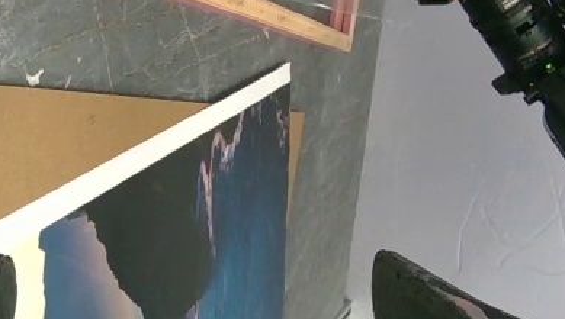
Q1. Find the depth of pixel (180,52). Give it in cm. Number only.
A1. 38.2

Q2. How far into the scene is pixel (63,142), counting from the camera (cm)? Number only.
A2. 28.9

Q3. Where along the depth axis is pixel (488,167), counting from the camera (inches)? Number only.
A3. 32.7

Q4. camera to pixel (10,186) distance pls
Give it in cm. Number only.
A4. 26.2

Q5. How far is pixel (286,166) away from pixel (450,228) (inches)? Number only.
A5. 14.6

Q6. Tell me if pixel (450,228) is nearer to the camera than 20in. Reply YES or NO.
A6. NO.

